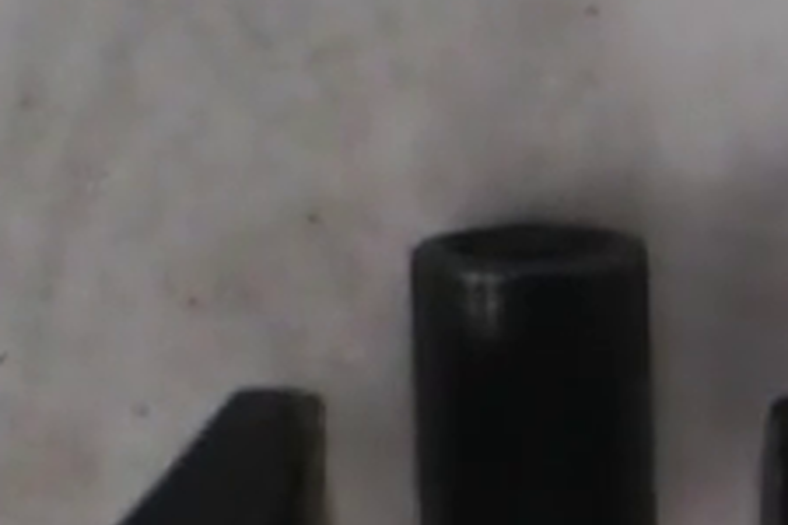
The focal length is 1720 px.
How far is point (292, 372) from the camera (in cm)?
13.7
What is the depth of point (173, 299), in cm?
13.7
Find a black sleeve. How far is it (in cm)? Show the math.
Location: (534, 477)
Opposite edges: (418, 486), (653, 480)
Size in pixels = √((653 - 418)² + (486 - 480)²) = 235 px
True size ≈ 1.7 cm
Depth = focal length × true size / size in pixels = 1720 × 1.7 / 235 = 12.4 cm
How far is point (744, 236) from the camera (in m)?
0.137
